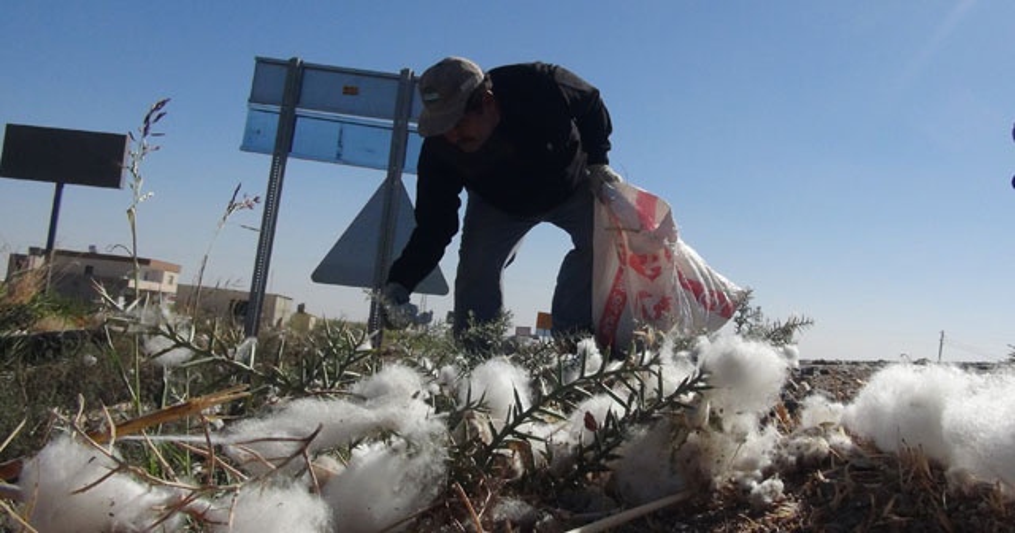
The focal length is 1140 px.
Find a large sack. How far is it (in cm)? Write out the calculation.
Pixel: (651, 272)
Edges: (598, 202), (695, 333)
Span in the image = √((695 - 598)² + (333 - 202)²) = 163 px
True span ≈ 56.0 cm
Distance from the camera = focal length × true span / span in the image = 1140 × 56.0 / 163 = 391.7 cm
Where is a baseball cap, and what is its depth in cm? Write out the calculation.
Pixel: (446, 94)
Edges: (424, 135), (463, 57)
Span in the image = √((463 - 424)² + (135 - 57)²) = 87 px
True span ≈ 30.4 cm
Distance from the camera = focal length × true span / span in the image = 1140 × 30.4 / 87 = 398.3 cm
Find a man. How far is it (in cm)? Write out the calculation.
Pixel: (503, 181)
Edges: (478, 321), (528, 64)
Span in the image = √((528 - 478)² + (321 - 64)²) = 262 px
True span ≈ 97.0 cm
Distance from the camera = focal length × true span / span in the image = 1140 × 97.0 / 262 = 422.1 cm
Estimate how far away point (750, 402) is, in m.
2.101
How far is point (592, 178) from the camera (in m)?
4.326
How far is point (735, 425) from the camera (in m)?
2.096
